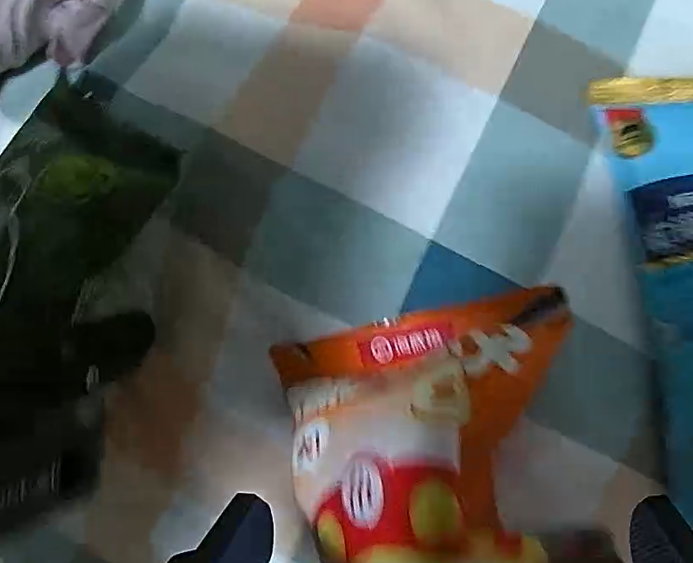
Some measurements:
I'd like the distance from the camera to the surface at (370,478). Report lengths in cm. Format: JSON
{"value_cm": 11.3}
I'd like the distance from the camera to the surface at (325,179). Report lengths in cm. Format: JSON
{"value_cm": 12.5}
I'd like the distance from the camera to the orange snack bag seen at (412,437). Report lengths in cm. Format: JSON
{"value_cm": 11.4}
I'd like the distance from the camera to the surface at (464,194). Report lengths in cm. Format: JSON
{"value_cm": 11.8}
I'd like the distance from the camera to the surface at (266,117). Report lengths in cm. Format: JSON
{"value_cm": 12.9}
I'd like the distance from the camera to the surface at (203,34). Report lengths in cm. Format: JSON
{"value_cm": 13.5}
